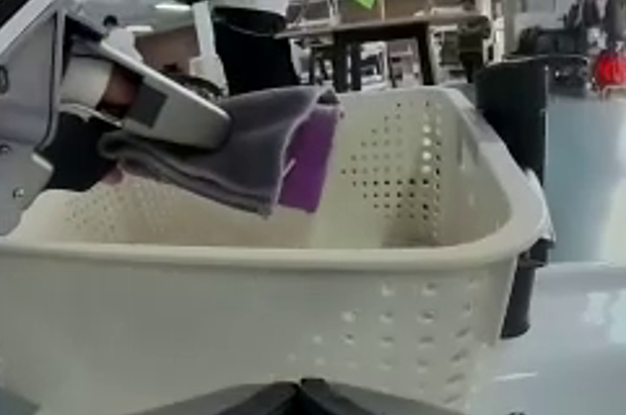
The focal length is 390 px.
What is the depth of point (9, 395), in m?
0.223
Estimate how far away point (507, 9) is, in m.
4.762
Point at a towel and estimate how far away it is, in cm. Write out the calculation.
Location: (274, 156)
Edge pixels: (113, 160), (331, 147)
Span in the image = √((331 − 113)² + (160 − 147)²) = 218 px
True span ≈ 13.3 cm
Distance = focal length × true span / span in the image = 390 × 13.3 / 218 = 23.8 cm
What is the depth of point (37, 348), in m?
0.174
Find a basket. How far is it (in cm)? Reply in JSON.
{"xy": [128, 294], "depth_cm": 12.9}
